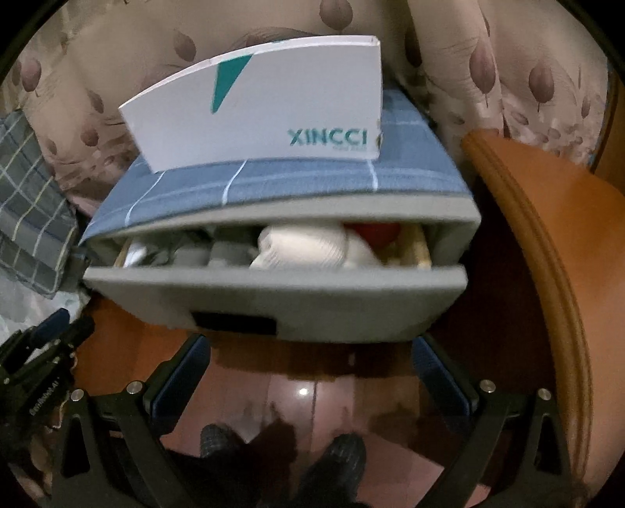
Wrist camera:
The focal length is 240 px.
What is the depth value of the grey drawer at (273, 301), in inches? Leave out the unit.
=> 7.8
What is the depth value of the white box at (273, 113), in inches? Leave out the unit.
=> 6.8
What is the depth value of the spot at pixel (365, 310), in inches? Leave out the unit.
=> 7.9
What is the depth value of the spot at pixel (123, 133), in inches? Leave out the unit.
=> 16.6
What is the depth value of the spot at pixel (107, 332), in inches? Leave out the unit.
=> 26.2
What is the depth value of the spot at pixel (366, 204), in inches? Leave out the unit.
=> 7.2
